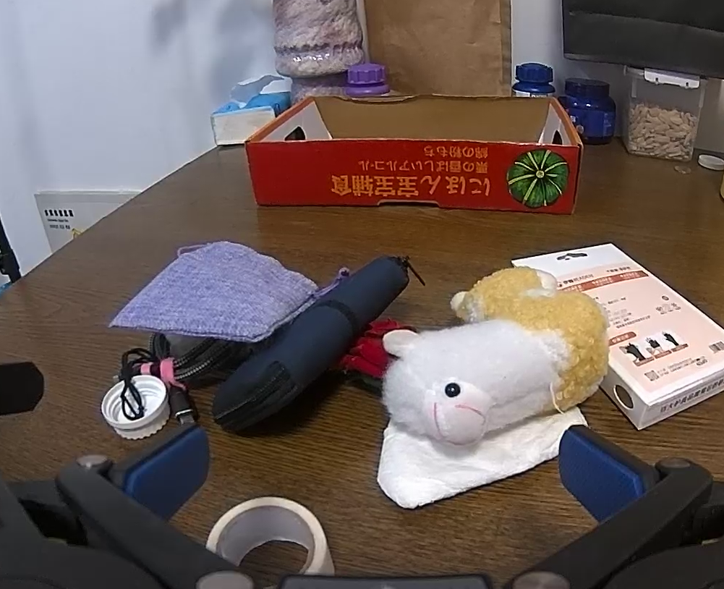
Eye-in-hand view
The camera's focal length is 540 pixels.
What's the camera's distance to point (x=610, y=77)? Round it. 0.68 metres
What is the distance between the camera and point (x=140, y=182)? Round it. 1.10 metres
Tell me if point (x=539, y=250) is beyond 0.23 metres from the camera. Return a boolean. true
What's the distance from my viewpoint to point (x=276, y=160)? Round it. 0.52 metres
